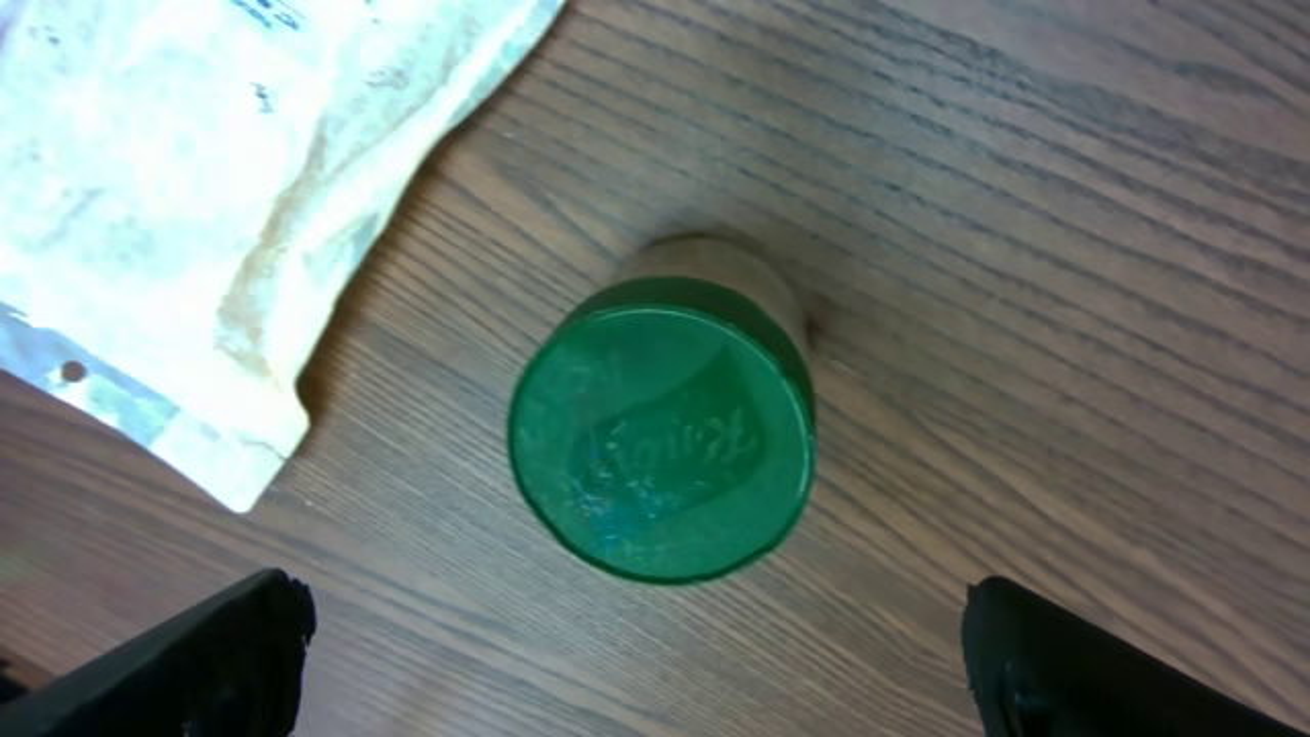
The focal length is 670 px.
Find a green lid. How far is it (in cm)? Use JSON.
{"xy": [662, 412], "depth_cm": 13.6}
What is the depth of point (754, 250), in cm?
20.4
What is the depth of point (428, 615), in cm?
27.8
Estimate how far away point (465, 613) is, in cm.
27.4
